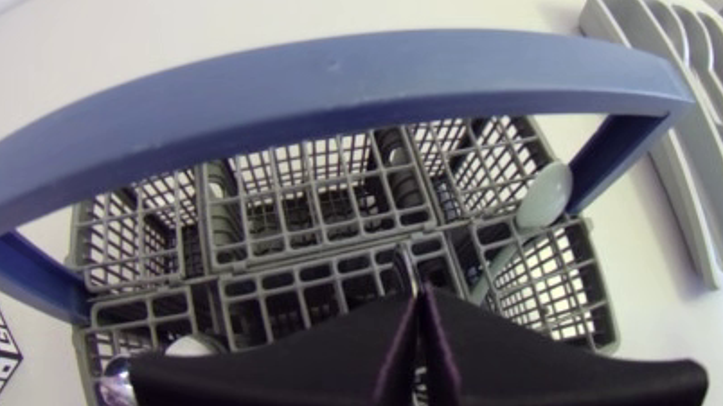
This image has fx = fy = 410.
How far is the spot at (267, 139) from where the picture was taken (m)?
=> Approximately 0.058 m.
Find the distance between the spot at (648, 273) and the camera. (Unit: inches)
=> Approximately 11.1 in.
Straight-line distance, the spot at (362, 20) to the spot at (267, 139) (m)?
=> Approximately 0.351 m.
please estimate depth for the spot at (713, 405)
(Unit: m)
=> Approximately 0.230 m.
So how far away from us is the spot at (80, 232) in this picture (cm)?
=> Approximately 14.5 cm.
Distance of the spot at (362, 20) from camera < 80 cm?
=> Yes.
